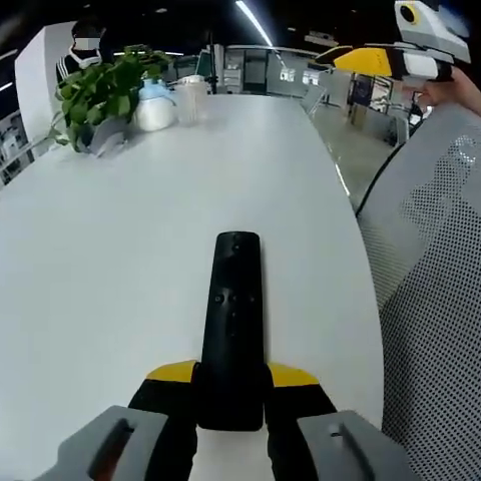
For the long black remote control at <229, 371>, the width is 3.5cm.
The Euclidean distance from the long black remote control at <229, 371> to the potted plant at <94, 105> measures 60.3cm.
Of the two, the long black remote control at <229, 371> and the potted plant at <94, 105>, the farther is the potted plant.
